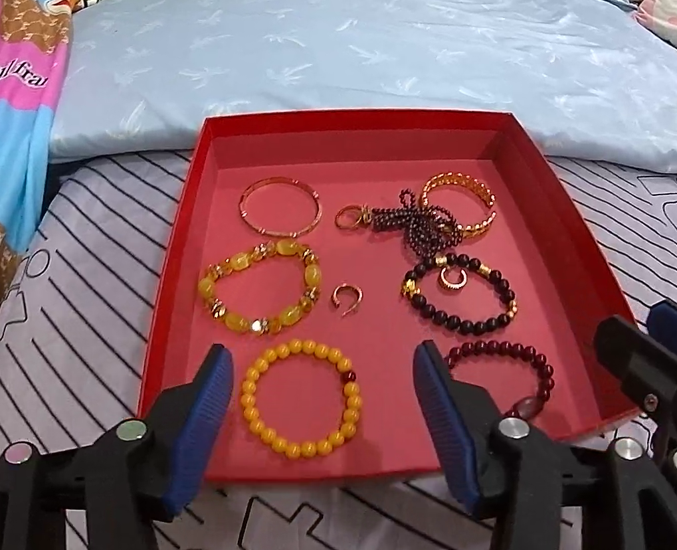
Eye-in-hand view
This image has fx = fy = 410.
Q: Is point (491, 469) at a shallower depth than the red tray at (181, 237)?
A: yes
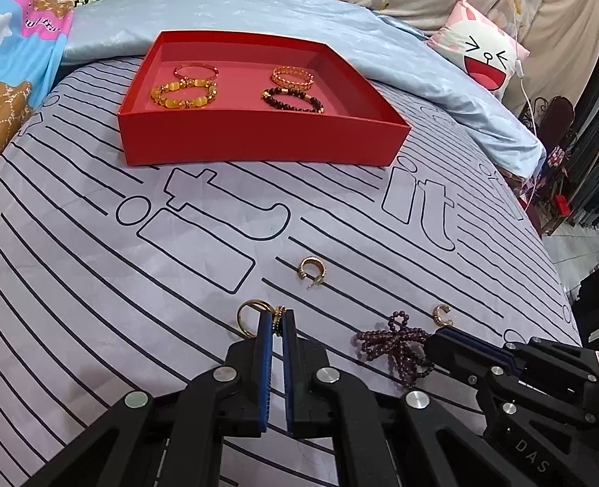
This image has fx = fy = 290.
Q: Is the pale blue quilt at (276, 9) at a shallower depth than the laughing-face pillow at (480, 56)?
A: yes
